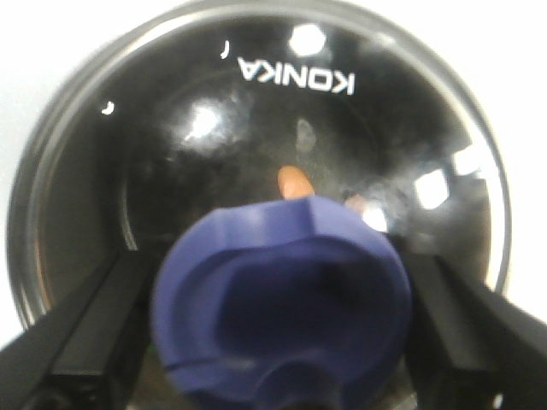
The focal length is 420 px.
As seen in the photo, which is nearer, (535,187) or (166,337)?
(166,337)

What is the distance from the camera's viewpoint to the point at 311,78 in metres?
0.165

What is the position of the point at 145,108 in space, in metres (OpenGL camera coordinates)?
(-0.050, 0.030, -0.163)

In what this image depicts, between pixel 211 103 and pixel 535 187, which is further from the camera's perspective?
pixel 535 187

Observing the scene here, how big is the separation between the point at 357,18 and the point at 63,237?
0.130 metres

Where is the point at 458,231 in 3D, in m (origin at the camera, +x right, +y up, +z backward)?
(0.072, -0.018, -0.164)

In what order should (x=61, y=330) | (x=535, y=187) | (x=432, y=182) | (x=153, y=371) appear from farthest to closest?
(x=535, y=187), (x=432, y=182), (x=153, y=371), (x=61, y=330)

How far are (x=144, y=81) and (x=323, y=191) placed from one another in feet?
0.291

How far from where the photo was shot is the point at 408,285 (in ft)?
0.320

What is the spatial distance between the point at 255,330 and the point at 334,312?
0.018 m

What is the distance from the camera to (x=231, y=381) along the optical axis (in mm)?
88

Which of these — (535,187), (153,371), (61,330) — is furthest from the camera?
(535,187)

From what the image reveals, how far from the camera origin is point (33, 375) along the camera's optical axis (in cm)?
6.8

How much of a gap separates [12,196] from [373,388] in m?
0.127

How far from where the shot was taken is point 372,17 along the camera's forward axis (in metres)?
0.143

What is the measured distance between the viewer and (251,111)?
0.574 feet

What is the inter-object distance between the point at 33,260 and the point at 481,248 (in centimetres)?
16.0

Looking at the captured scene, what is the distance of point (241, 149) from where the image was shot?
0.181 meters

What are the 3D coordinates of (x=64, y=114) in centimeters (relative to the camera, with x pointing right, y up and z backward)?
(-6.9, 2.4, -13.9)

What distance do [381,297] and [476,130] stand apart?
0.289 feet

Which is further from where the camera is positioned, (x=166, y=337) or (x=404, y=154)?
(x=404, y=154)

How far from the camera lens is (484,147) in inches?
5.91

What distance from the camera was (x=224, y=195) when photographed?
187 millimetres
